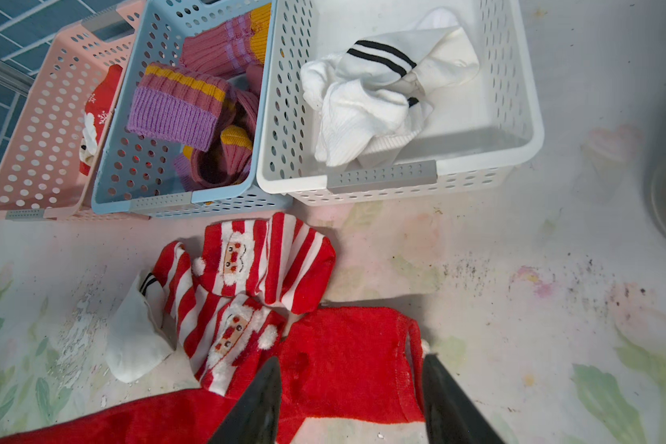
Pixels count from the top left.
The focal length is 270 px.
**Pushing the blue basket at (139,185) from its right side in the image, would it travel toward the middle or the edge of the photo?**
the edge

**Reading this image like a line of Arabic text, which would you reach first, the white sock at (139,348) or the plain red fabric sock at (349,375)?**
the plain red fabric sock

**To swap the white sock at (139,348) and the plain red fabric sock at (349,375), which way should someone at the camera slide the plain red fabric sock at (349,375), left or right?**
left

